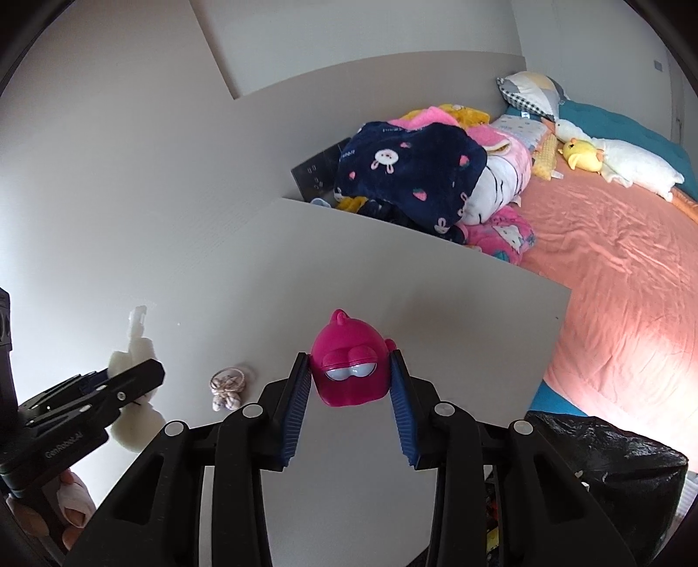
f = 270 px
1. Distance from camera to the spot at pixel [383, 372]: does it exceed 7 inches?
nope
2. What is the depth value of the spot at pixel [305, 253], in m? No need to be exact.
approximately 0.34 metres
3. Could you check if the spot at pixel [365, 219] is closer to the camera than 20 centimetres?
nope
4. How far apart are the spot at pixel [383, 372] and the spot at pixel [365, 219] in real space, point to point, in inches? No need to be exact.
approximately 11 inches
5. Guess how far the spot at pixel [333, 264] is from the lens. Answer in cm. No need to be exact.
approximately 31 centimetres
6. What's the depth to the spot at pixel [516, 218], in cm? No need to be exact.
approximately 52 centimetres
